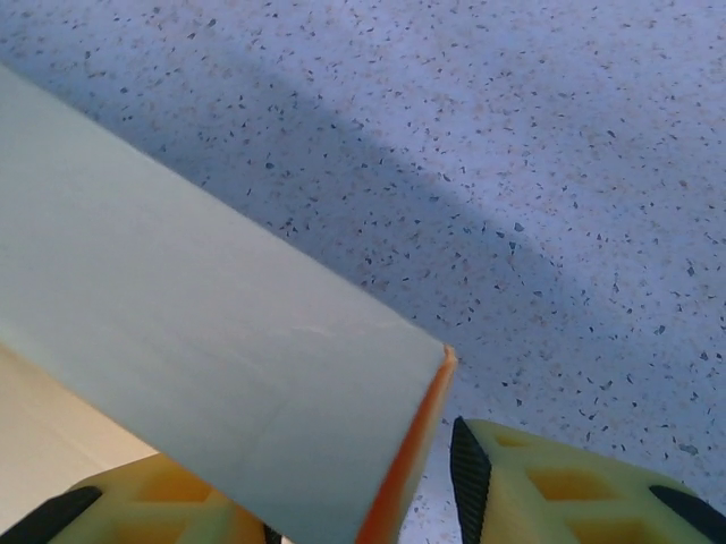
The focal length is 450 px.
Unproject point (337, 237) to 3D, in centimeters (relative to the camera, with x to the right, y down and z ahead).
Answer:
(-1.1, -1.6, 18.4)

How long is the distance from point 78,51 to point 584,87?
0.774 ft

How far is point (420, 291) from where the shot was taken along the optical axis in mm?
180

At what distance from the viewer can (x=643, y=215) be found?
19.7 cm

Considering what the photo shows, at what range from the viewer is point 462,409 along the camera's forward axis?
16.9cm

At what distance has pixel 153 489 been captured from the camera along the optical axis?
0.066 m

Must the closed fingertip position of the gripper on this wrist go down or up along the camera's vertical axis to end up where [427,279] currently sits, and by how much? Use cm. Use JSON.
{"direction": "up", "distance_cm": 3.3}

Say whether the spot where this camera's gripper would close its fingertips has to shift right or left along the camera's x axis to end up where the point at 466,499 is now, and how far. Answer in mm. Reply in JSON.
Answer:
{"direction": "right", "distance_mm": 18}

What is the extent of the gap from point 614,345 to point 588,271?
32 mm

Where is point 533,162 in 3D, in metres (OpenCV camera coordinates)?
(0.076, -0.052, 0.200)

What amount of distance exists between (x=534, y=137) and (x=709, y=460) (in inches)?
5.91

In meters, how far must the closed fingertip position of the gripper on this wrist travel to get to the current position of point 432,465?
0.082

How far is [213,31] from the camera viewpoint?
0.206 m

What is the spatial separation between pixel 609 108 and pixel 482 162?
7.2 centimetres

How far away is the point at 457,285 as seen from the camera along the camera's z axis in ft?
0.597

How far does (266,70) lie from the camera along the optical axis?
20.2 centimetres

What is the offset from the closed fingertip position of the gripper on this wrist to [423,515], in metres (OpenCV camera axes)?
(0.020, 0.051, 0.066)

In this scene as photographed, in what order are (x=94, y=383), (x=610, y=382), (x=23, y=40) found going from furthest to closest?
(x=23, y=40)
(x=610, y=382)
(x=94, y=383)

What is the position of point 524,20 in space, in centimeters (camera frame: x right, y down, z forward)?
(8.0, -12.8, 22.1)

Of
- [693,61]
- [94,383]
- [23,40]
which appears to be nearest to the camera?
[94,383]

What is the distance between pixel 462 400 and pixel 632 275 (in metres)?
0.093

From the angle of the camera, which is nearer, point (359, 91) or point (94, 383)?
point (94, 383)

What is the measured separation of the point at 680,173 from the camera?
204 millimetres

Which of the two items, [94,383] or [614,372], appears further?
[614,372]

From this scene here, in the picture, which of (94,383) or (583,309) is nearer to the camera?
(94,383)

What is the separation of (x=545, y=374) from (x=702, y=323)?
0.244 feet

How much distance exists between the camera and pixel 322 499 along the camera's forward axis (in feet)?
0.208
